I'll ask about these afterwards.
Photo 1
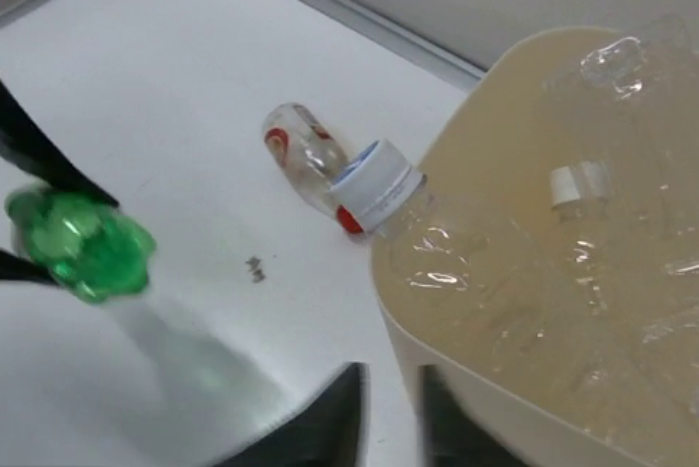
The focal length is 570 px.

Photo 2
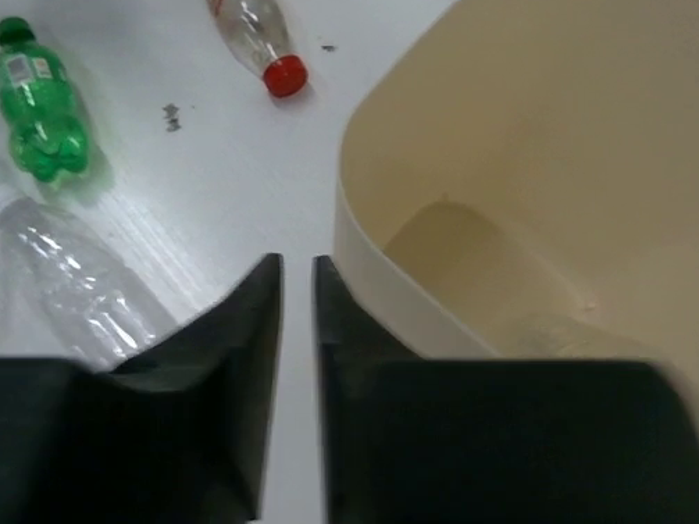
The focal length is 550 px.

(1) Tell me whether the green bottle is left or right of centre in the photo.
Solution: Left
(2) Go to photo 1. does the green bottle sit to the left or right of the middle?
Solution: Left
